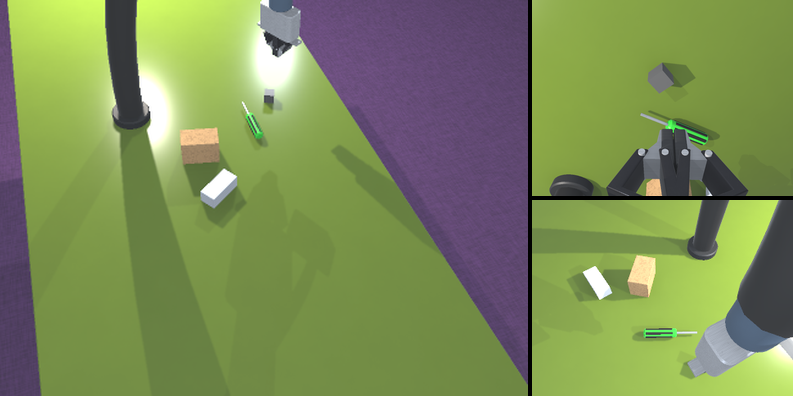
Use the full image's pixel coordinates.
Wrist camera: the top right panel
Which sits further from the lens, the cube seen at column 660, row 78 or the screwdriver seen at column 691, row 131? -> The screwdriver.
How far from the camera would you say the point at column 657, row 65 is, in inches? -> Approximately 10.3 inches.
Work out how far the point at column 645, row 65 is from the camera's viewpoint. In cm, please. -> Approximately 26.1 centimeters.
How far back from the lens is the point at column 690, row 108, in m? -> Approximately 0.305 meters.
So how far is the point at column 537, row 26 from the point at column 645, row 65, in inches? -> Approximately 5.5 inches.
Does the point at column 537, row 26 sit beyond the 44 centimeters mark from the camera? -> No.
